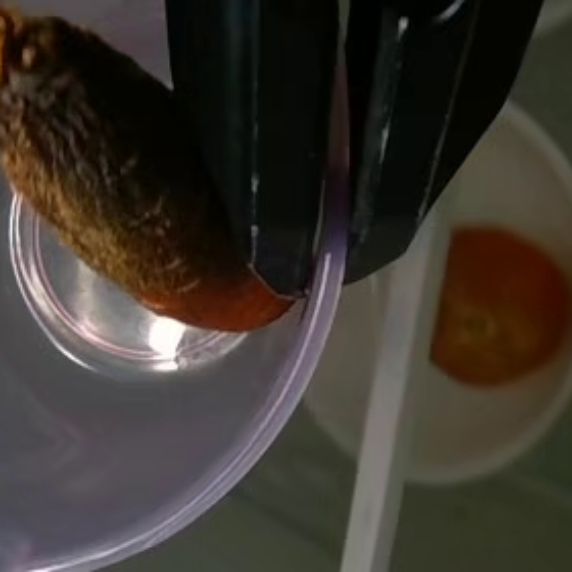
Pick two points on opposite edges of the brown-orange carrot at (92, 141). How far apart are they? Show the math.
True span: about 4.2 cm
Endpoints: (13, 6), (201, 327)
Apparent span = sqrt((201 - 13)^2 + (327 - 6)^2) = 372 px
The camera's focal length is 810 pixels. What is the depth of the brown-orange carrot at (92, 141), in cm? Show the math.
Distance = focal length * true span / apparent span = 810 * 4.2 / 372 = 9.1 cm
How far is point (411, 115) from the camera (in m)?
0.069
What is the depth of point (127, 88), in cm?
8.2
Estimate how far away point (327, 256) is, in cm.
8.5
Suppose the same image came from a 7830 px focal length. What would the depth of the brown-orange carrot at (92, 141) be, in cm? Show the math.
Distance = focal length * true span / apparent span = 7830 * 4.2 / 372 = 88.4 cm
